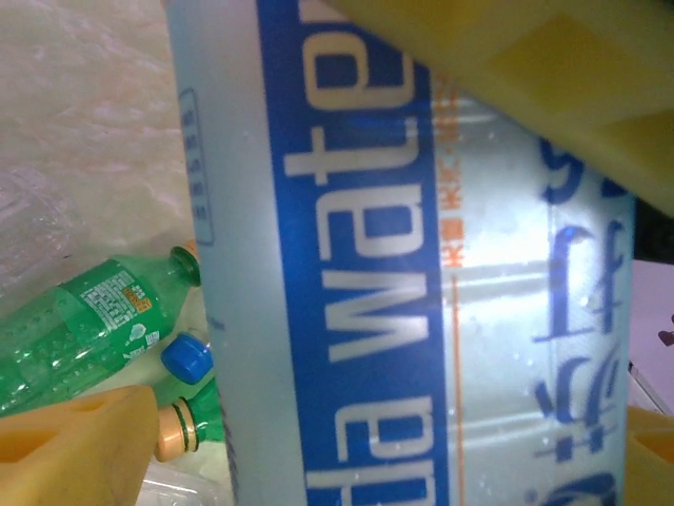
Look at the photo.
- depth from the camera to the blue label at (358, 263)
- That's 50 millimeters.
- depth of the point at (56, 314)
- That's 211 millimeters.
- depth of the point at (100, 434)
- That's 73 millimeters.
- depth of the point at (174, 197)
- That's 348 millimeters.
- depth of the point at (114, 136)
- That's 346 millimeters.
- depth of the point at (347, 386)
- That's 51 millimeters.
